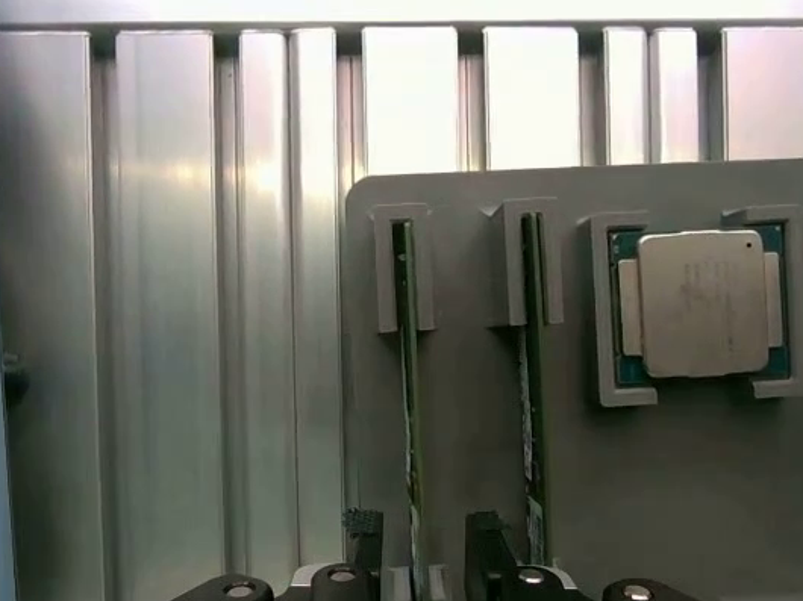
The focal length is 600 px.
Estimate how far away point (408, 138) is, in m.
0.194
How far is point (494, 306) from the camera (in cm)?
18.4
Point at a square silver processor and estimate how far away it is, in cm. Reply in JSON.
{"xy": [702, 279], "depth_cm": 17.5}
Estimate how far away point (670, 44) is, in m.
0.196
